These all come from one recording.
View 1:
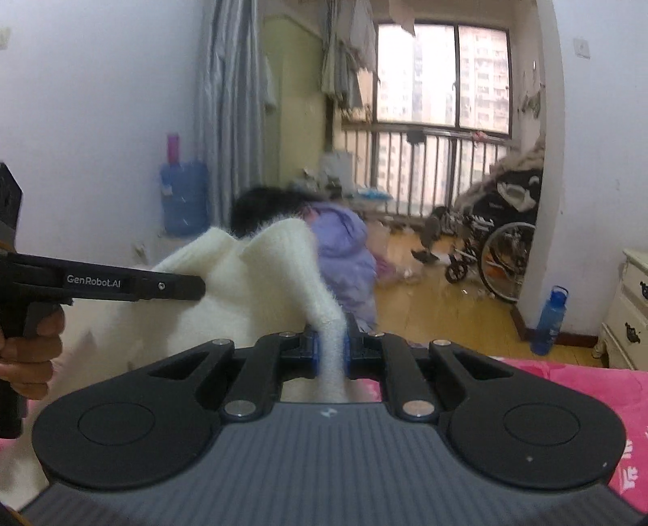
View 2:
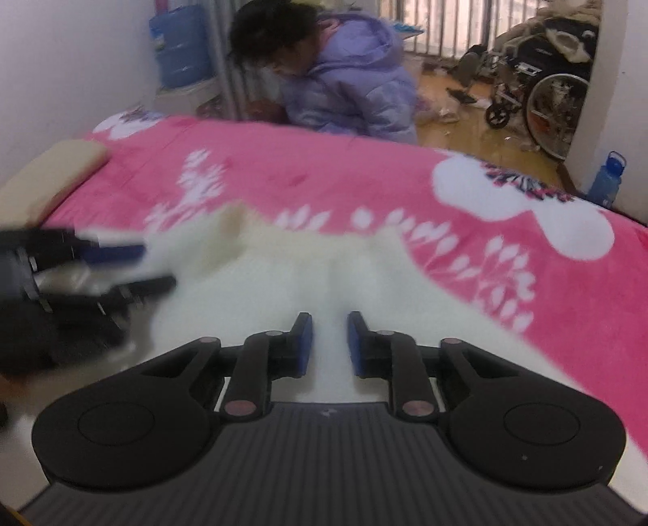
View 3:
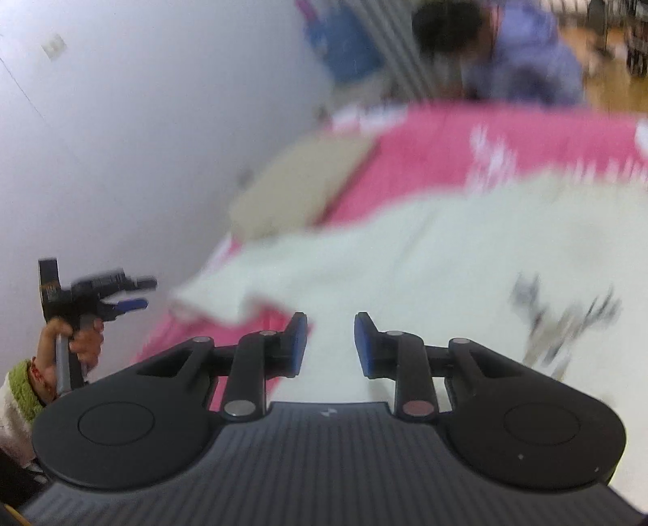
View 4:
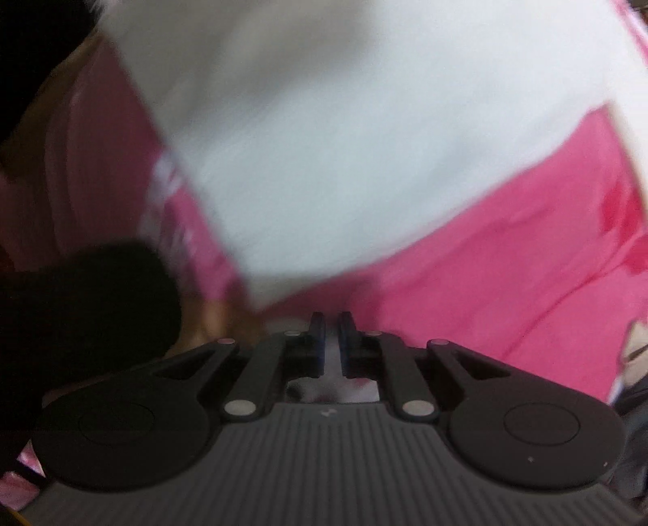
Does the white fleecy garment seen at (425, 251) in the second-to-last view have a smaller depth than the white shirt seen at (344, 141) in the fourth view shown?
no

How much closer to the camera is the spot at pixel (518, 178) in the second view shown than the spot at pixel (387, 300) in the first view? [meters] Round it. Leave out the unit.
1.4

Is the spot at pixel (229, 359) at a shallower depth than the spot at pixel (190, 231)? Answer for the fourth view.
yes

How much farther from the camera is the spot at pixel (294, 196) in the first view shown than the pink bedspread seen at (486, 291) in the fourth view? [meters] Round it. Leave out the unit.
0.8

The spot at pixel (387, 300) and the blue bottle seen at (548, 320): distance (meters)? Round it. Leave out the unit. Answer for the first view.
0.9

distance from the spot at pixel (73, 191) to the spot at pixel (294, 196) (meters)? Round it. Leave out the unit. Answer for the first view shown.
1.0

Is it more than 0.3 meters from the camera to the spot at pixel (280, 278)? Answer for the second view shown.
no

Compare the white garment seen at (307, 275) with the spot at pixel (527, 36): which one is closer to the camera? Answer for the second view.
white garment seen at (307, 275)

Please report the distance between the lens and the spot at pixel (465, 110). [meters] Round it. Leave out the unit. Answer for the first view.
2.4

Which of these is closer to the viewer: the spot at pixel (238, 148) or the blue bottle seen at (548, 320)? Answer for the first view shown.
blue bottle seen at (548, 320)

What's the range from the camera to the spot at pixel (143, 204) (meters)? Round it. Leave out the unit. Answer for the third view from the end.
0.3

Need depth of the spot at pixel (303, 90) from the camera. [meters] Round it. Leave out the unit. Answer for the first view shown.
2.0

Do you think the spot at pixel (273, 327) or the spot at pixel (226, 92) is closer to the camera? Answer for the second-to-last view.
spot at pixel (273, 327)

